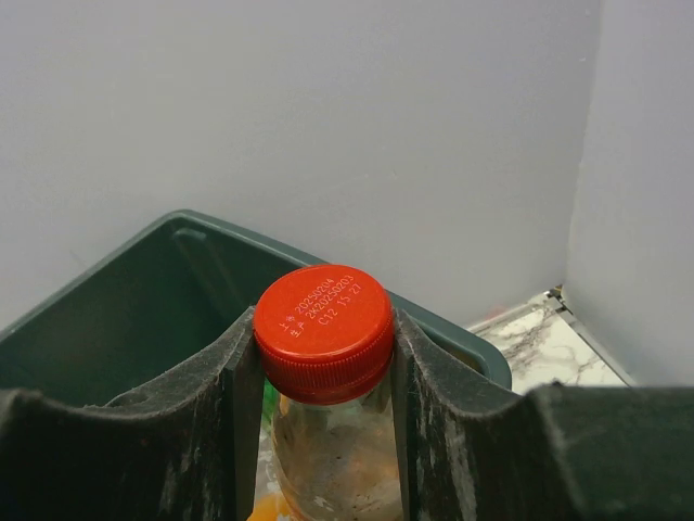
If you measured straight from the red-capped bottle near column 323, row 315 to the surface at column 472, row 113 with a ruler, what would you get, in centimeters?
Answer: ~36.1 centimeters
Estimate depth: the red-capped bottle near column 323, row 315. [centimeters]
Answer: It's roughly 11.9 centimeters from the lens.
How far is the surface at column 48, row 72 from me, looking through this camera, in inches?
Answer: Close to 11.9 inches.
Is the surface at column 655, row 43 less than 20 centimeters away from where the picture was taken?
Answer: nope
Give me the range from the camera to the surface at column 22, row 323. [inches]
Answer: It's 12.0 inches away.
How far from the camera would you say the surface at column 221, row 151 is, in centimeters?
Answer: It's 37.0 centimeters away.
